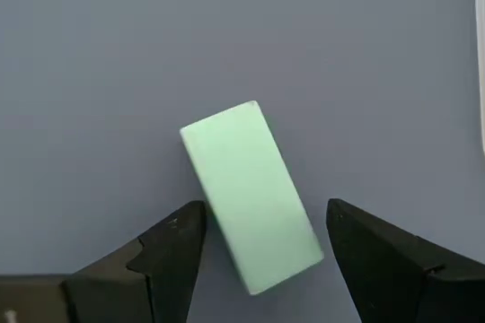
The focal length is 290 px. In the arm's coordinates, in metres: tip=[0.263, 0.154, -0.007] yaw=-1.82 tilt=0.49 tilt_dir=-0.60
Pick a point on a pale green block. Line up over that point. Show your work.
Pale green block: pixel (251, 192)
Going straight down, the gripper lands at: (263, 215)
Offset right in the picture ≈ -0.009 m
Offset up in the picture ≈ 0.009 m
Picture right, in the arm's axes = (cos(yaw), sin(yaw)) = (cos(-1.82), sin(-1.82)) = (-0.247, -0.969)
Picture up, in the arm's axes = (-sin(yaw), cos(yaw)) = (0.969, -0.247)
Move = offset right × picture right + offset up × picture up = -0.009 × (-0.247, -0.969) + 0.009 × (0.969, -0.247) = (0.011, 0.006) m
Goal = tip + move = (0.263, 0.154) + (0.011, 0.006) = (0.274, 0.160) m
Distance to move = √(0.011² + 0.006²) = 0.013 m
Already lined up (within 0.02 m)? 0.013 < 0.02, so yes
